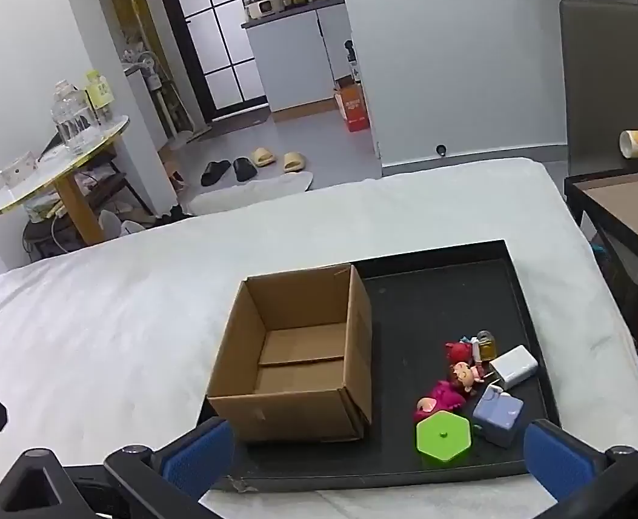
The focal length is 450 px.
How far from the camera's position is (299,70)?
9.515ft

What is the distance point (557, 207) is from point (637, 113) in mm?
387

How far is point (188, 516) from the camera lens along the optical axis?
0.201 feet

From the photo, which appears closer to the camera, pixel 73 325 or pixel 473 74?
pixel 73 325

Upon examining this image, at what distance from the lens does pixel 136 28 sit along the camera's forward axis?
10.395 ft

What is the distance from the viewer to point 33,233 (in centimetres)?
173.4

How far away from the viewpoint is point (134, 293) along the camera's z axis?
0.888 meters

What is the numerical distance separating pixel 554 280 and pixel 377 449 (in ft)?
1.109

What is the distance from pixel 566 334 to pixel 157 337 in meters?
0.635

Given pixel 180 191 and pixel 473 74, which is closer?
pixel 473 74

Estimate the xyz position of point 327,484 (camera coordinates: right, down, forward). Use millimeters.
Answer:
(4, 225, 417)

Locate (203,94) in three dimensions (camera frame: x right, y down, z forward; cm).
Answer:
(-99.6, -140.1, 358.9)

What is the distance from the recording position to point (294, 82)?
2.965 metres

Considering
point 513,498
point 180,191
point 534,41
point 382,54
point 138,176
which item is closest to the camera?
point 513,498

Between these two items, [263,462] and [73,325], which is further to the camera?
[73,325]

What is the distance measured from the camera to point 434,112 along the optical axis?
180.1cm

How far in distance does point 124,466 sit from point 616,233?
761mm

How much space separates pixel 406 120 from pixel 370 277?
1361 mm

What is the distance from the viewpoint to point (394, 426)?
1.532 feet

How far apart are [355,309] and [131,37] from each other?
365.7 cm

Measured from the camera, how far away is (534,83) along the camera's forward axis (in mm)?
1606

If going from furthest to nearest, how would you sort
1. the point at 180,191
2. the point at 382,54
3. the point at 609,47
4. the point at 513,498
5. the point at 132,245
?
the point at 180,191
the point at 382,54
the point at 132,245
the point at 609,47
the point at 513,498

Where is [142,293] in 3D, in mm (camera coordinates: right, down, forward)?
(-364, 60, 879)
